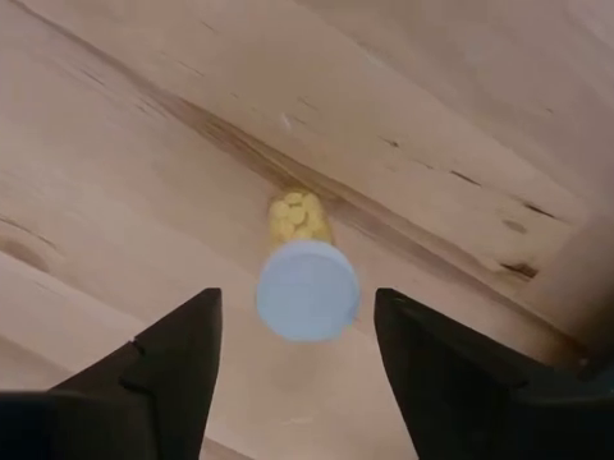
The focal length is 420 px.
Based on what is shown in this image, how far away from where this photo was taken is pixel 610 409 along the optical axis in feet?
0.150

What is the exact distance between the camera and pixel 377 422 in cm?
20.4

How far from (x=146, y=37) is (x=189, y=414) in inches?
4.76

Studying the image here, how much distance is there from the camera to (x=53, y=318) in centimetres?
17.2

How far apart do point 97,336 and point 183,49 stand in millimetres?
128

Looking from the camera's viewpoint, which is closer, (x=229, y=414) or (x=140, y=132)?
(x=140, y=132)

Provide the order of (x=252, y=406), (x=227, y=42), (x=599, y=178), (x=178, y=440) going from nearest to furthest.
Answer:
1. (x=178, y=440)
2. (x=227, y=42)
3. (x=599, y=178)
4. (x=252, y=406)

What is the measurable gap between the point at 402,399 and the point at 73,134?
0.457 feet

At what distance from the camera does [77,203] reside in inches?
6.07

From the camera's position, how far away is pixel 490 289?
0.179 m

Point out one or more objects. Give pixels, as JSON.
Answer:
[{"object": "tiny clear bottle", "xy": [306, 288]}]

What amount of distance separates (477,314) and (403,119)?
9.1cm

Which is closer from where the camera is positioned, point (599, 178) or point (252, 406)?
point (599, 178)

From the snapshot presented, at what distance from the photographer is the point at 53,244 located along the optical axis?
160mm

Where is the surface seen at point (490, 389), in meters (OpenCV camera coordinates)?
(0.027, 0.024, 0.064)

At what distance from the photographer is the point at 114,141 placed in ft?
0.481

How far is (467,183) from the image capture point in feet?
0.531

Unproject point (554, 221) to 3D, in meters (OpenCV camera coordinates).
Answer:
(0.095, -0.003, 0.170)
